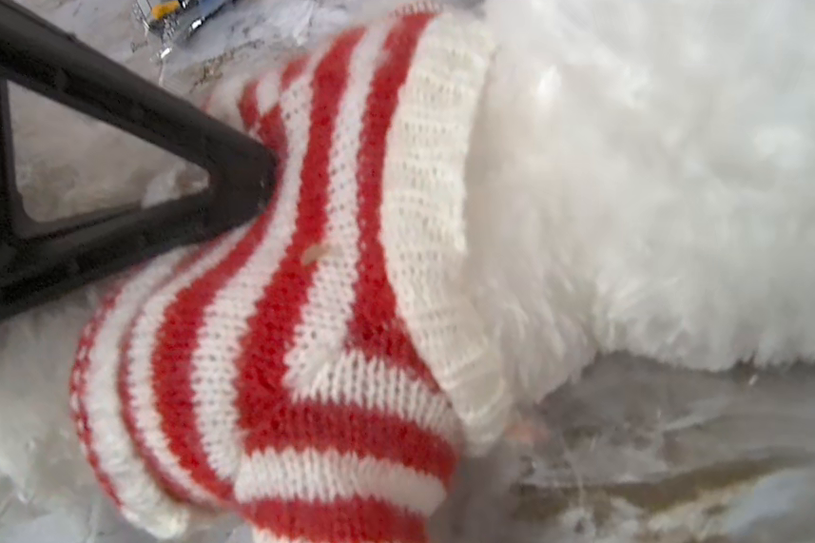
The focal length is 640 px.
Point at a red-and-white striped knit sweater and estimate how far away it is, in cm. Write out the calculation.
Pixel: (287, 386)
Edge pixels: (253, 534), (389, 17)
Span in the image = sqrt((389 - 253)^2 + (534 - 17)^2) = 535 px
Real span ≈ 10.6 cm
Distance = focal length * real span / span in the image = 640 * 10.6 / 535 = 12.7 cm
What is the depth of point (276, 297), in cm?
12.7
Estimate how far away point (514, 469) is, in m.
0.17
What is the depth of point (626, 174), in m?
0.12
